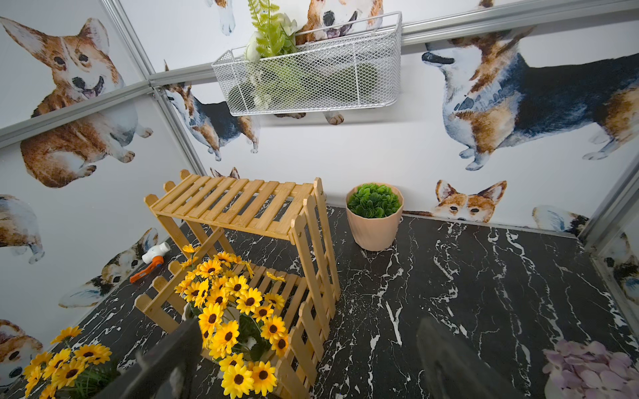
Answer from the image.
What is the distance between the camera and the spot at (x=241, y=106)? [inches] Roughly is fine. It's roughly 21 inches from the lens.
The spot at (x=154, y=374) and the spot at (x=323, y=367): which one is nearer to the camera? It's the spot at (x=154, y=374).
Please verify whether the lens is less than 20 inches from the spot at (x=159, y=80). no
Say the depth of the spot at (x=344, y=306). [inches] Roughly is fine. Approximately 19 inches.
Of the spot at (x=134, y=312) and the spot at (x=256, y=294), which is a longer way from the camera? The spot at (x=134, y=312) sits farther back.
